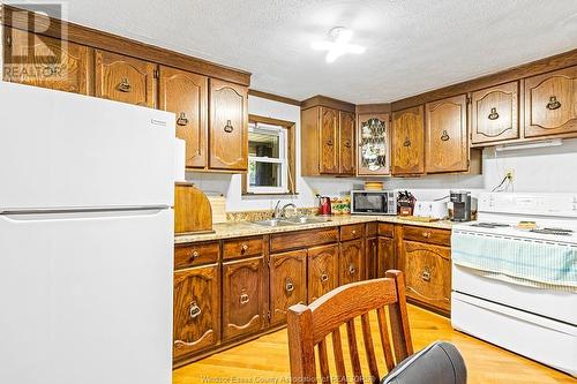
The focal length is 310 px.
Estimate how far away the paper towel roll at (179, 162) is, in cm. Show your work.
Opposite edges: (180, 138), (179, 182)
Physical span ≈ 29.7 cm
Span in pixels = √((180 − 179)² + (182 − 138)²) = 44 px
Depth = focal length × physical span ÷ span in pixels = 310 × 29.7 ÷ 44 = 209.2 cm
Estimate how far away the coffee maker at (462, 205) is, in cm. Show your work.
Opposite edges: (462, 189), (462, 222)
Physical span ≈ 31.6 cm
Span in pixels = 222 − 189 = 33 px
Depth = focal length × physical span ÷ span in pixels = 310 × 31.6 ÷ 33 = 296.8 cm
